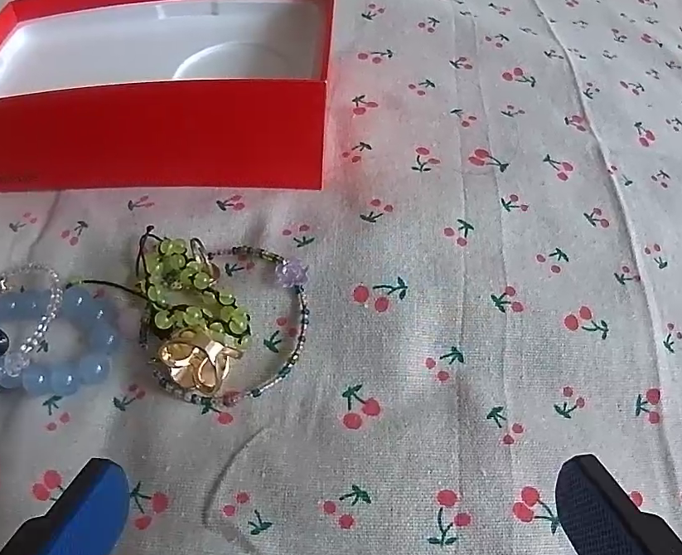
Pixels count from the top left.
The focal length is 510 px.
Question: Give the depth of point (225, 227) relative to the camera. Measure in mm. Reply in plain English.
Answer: In camera coordinates, point (225, 227) has a depth of 195 mm.

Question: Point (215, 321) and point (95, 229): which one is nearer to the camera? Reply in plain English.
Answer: Comparing point (215, 321) and point (95, 229), the smaller distance from the camera belongs to point (215, 321).

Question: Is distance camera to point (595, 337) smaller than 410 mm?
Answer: yes

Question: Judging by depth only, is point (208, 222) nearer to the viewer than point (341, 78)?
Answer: yes

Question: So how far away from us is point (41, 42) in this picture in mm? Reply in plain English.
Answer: The range from the camera to point (41, 42) is 208 mm.

